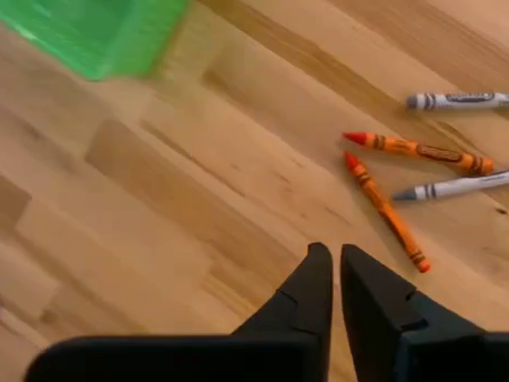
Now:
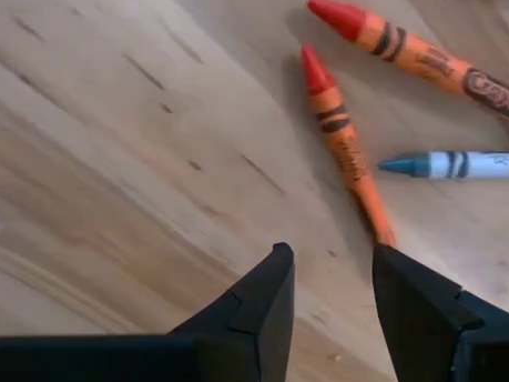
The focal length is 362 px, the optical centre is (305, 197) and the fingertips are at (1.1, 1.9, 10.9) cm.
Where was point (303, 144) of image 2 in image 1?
[353, 195]
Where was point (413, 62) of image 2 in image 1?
[391, 147]
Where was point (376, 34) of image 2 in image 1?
[372, 140]
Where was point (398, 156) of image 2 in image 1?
[399, 191]
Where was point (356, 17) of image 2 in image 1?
[362, 135]
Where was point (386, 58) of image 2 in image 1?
[380, 148]
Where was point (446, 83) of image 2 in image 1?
[408, 153]
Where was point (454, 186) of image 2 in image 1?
[437, 203]
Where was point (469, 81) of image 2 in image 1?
[419, 149]
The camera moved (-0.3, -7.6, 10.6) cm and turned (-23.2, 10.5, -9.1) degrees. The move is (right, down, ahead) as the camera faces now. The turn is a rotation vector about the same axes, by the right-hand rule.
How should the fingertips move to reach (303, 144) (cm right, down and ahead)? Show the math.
Same point in image 1: (353, 195)
Lens distortion: small
Corrected for the turn = (353, 195) rotated by (23.2, -10.5, 9.1) degrees = (299, 43)
Parallax in y = 43 − 144 = -101 px
Pixels from centre = 43 − 197 = -154 px
Depth = (focal length × move down − pixels from centre × move ahead) / parallax = (362 × (-7.6) − (-154) × 10.6) / (-101) = (-2751.2 − (-1632.4)) / (-101) = -1118.8 / (-101) = 11.1 cm
Right of the camera = (x − centre x) × depth / focal length = (303 − 305) × 11.1 / 362 = -0.1 cm
Down from the camera = (y − centre y) × depth / focal length = (144 − 197) × 11.1 / 362 = -1.6 cm
From the fingertips = (right, down, depth) − fingertips = (-0.1, -1.6, 11.1) − (1.1, 1.9, 10.9) = (-1.2, -3.5, 0.2) cm
Would closing now pinch that exact spot? no
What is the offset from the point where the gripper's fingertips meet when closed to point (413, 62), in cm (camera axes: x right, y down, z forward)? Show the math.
Same point in image 1: (391, 147)
Lens distortion: small
Corrected for the turn = (391, 147) rotated by (23.2, -10.5, 9.1) degrees = (350, -5)
Parallax in y = -5 − 62 = -67 px
Pixels from centre = -5 − 197 = -202 px
Depth = (focal length × move down − pixels from centre × move ahead) / parallax = (362 × (-7.6) − (-202) × 10.6) / (-67) = (-2751.2 − (-2141.2)) / (-67) = -610 / (-67) = 9.1 cm
Right of the camera = (x − centre x) × depth / focal length = (413 − 305) × 9.1 / 362 = 2.7 cm
Down from the camera = (y − centre y) × depth / focal length = (62 − 197) × 9.1 / 362 = -3.4 cm
From the fingertips = (right, down, depth) − fingertips = (2.7, -3.4, 9.1) − (1.1, 1.9, 10.9) = (1.6, -5.3, -1.8) cm
Would closing now pinch that exact spot? no
